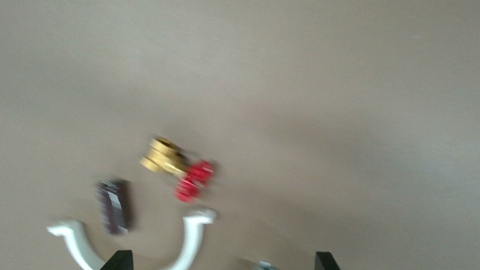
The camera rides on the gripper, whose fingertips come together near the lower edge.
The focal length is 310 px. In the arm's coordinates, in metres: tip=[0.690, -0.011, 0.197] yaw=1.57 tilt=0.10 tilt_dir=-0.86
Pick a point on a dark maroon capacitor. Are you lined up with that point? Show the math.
Dark maroon capacitor: pixel (112, 192)
Spot straight below the gripper: (247, 179)
Gap right in the picture: about -0.157 m
Gap up in the picture: about -0.011 m
Picture right, in the arm's axes = (cos(yaw), sin(yaw)) = (cos(1.57), sin(1.57)) = (0.001, 1.000)
Picture up, in the arm's axes = (-sin(yaw), cos(yaw)) = (-1.000, 0.001)
Move = gap right * picture right + gap up * picture up = -0.157 * (0.001, 1.000) + (-0.011) * (-1.000, 0.001) = (0.011, -0.157) m
Goal = tip + move = (0.690, -0.011) + (0.011, -0.157) = (0.701, -0.168) m
Distance to move = sqrt(0.011^2 + (-0.157)^2) = 0.157 m
Lined up (within 0.02 m)? 0.157 >= 0.02, so no
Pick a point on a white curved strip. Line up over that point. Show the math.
White curved strip: pixel (71, 229)
Spot straight below the gripper: (247, 179)
Gap right in the picture: about -0.215 m
Gap up in the picture: about -0.060 m
Picture right, in the arm's axes = (cos(yaw), sin(yaw)) = (cos(1.57), sin(1.57)) = (0.001, 1.000)
Picture up, in the arm's axes = (-sin(yaw), cos(yaw)) = (-1.000, 0.001)
Move = gap right * picture right + gap up * picture up = -0.215 * (0.001, 1.000) + (-0.060) * (-1.000, 0.001) = (0.060, -0.215) m
Goal = tip + move = (0.690, -0.011) + (0.060, -0.215) = (0.750, -0.226) m
Distance to move = sqrt(0.060^2 + (-0.215)^2) = 0.223 m
Lined up before moving (within 0.02 m)? 0.223 >= 0.02, so no
